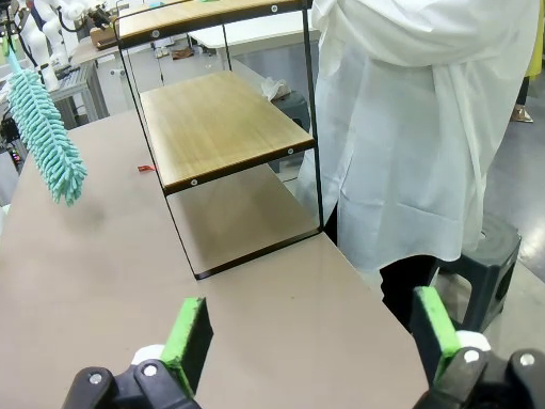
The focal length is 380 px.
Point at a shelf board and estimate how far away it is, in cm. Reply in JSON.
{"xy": [212, 127], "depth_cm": 55.6}
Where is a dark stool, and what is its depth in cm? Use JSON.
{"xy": [487, 266], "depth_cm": 103.9}
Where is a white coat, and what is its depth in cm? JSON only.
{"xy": [426, 48], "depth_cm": 39.0}
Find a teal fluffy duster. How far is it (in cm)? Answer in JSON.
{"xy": [36, 118], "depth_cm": 58.1}
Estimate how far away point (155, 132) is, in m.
0.562
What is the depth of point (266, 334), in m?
0.444
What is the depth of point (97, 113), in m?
2.292
